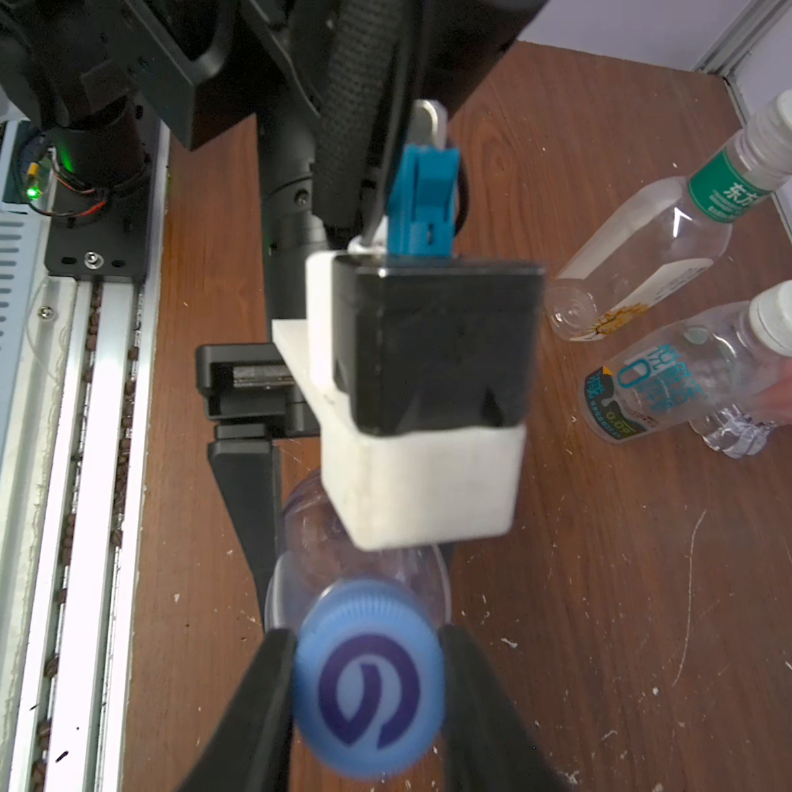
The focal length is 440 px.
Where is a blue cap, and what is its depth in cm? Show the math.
Location: (368, 694)
Opposite edges: (294, 679), (443, 679)
Span in pixels = 443 - 294 = 149 px
Real span: about 2.7 cm
Depth = focal length * real span / span in pixels = 440 * 2.7 / 149 = 8.0 cm
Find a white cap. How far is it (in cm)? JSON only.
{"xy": [791, 311], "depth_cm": 26.2}
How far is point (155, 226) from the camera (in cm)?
37.7
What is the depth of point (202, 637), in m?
0.292
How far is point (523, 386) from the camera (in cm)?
7.4
